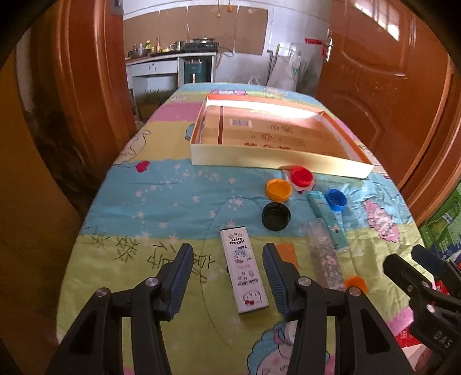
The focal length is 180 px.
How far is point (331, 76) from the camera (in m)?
0.702
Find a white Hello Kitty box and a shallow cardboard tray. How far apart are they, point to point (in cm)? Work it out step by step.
White Hello Kitty box: pixel (244, 275), depth ≈ 13.5 cm
Shallow cardboard tray: pixel (277, 161), depth ≈ 22.9 cm
Offset across the image ≈ 12.5 cm
Depth offset = 22.9 − 13.5 = 9.4 cm
Distance = √(offset across the image² + depth offset²) = √(12.5² + 9.4²) = 15.6 cm
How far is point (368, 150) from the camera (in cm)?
33.5
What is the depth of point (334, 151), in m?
0.287
